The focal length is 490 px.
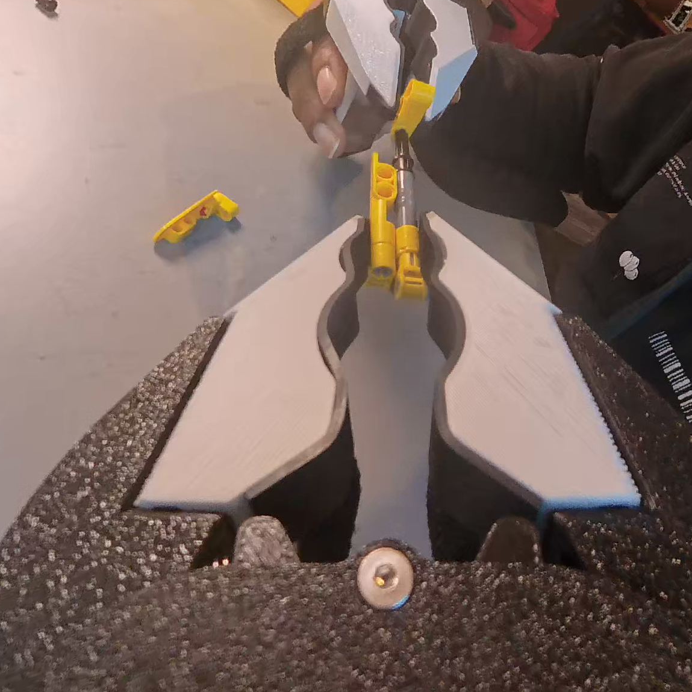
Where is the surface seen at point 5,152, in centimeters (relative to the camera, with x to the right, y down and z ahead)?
(-14.5, -8.7, 21.7)

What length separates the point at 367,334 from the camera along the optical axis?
0.857ft

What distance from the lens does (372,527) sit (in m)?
0.212

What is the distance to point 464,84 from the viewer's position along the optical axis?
336mm

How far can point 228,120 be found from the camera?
294mm

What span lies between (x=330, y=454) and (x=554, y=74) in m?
0.419

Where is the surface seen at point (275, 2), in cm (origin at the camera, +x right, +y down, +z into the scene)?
(-6.2, -31.1, 40.2)

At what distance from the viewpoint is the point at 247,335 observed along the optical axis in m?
0.094

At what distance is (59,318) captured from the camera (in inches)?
7.67

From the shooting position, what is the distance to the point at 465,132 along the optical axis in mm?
370

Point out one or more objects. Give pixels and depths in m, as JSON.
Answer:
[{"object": "small black pin", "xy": [45, 0], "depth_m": 0.263}, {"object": "grey bench", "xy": [9, 130], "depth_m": 0.222}, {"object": "small yellow assembly", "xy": [392, 250], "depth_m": 0.135}, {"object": "yellow angled beam", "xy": [195, 217], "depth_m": 0.239}, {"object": "thin dark axle", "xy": [402, 177], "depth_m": 0.145}]

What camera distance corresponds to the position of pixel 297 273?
4.27 inches
